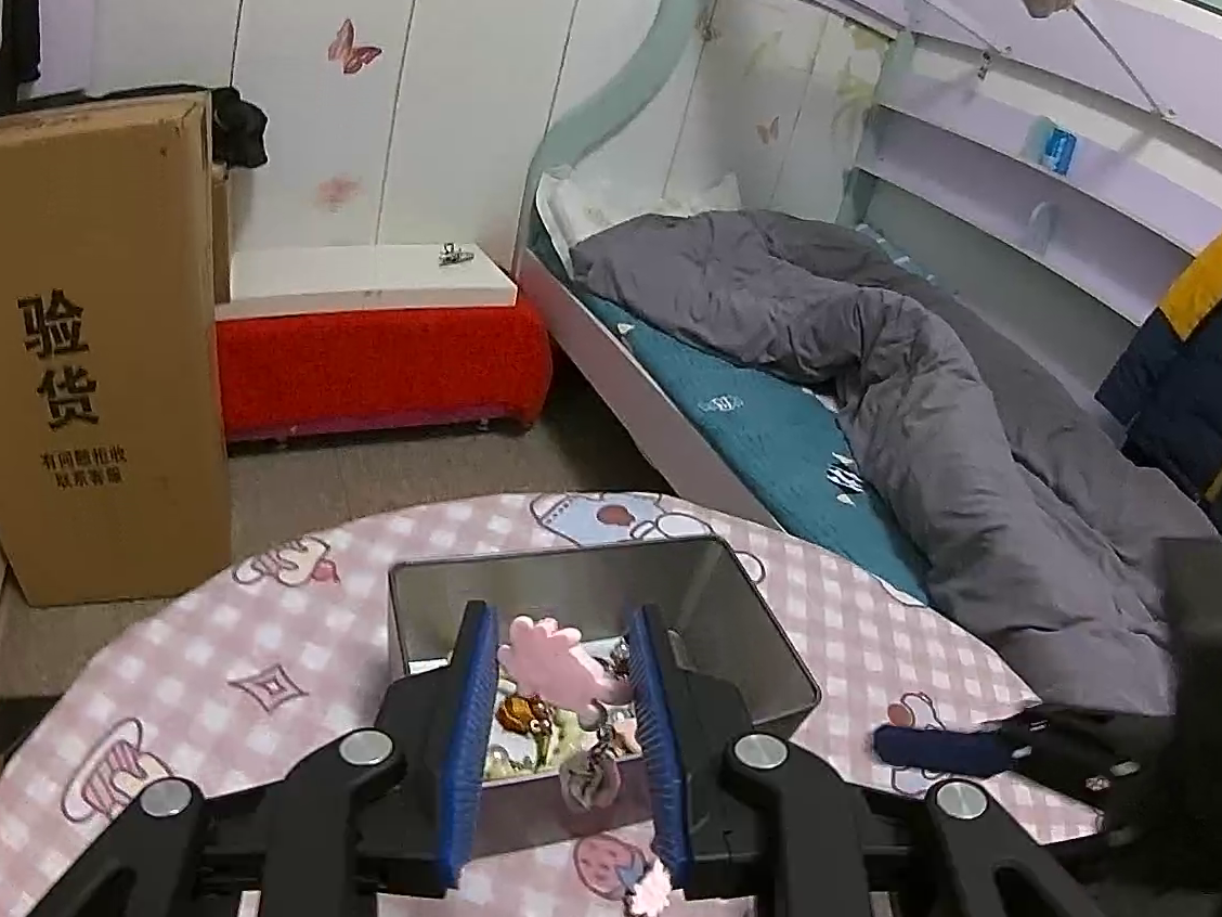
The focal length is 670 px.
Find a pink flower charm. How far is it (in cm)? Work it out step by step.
Location: (545, 658)
Edges: (551, 704), (581, 634)
Span in the image = √((581 − 551)² + (704 − 634)²) = 76 px
Physical span ≈ 1.5 cm
Depth = focal length × physical span ÷ span in the image = 670 × 1.5 ÷ 76 = 13.2 cm
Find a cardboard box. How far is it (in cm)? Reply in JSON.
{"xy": [63, 232], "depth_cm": 65.5}
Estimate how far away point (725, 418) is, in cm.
110.4
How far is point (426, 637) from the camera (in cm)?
27.0
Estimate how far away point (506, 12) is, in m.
1.337
